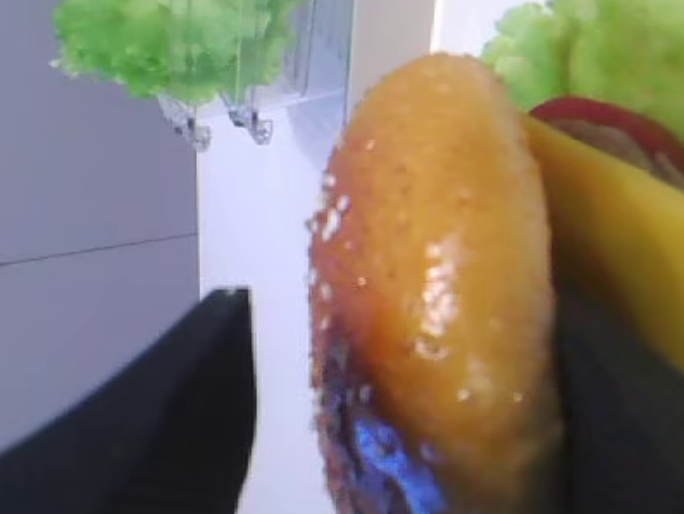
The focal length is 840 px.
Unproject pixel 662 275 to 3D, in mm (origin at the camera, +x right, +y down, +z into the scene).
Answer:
(43, 2, 112)

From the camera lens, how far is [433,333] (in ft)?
0.337

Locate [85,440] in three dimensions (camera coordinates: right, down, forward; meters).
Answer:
(-0.023, 0.017, 0.081)

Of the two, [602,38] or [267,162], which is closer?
[602,38]

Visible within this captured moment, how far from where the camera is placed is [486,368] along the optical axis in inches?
3.93

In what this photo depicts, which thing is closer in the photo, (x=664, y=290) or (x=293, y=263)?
(x=664, y=290)

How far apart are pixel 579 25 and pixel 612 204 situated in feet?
0.190

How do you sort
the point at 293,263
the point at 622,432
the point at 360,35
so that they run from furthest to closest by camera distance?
the point at 293,263 → the point at 360,35 → the point at 622,432

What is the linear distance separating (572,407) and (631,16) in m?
0.079

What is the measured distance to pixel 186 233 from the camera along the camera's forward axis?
3.328 feet

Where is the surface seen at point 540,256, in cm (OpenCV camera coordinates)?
(2.5, 0.0, 10.5)

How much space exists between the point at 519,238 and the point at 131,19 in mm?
259

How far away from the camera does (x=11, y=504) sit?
0.226 ft

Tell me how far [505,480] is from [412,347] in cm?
1.9

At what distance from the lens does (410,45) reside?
0.260 m

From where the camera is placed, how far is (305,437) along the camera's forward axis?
47.3 cm

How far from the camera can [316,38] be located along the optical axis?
11.78 inches

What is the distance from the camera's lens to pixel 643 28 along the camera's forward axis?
0.143 meters

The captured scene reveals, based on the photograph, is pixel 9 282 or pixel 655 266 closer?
pixel 655 266

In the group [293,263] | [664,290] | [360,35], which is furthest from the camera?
[293,263]

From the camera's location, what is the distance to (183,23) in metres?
0.284

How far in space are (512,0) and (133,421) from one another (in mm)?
169

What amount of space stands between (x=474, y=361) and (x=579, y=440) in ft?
0.047
